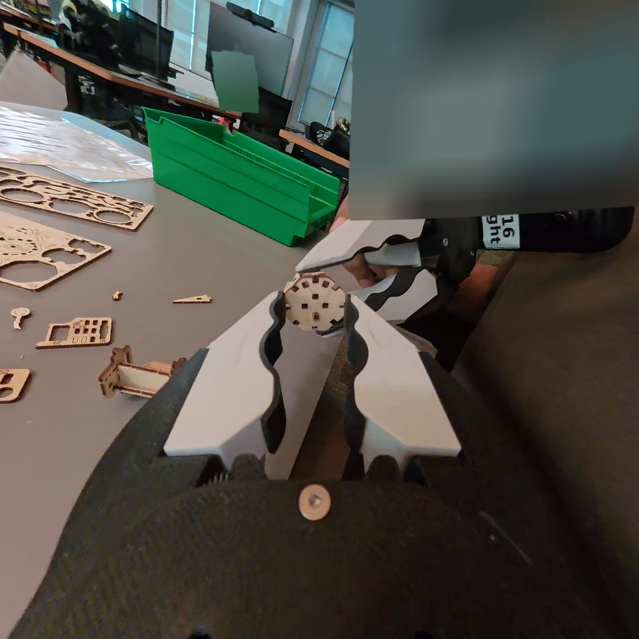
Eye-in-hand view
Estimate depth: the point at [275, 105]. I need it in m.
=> approx. 2.700 m
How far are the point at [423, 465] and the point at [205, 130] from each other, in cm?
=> approx. 66.5 cm
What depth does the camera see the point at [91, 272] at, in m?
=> approx. 0.244 m
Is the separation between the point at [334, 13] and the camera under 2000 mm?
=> no
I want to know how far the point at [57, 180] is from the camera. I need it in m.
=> approx. 0.343 m
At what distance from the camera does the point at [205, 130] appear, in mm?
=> approx. 526 mm
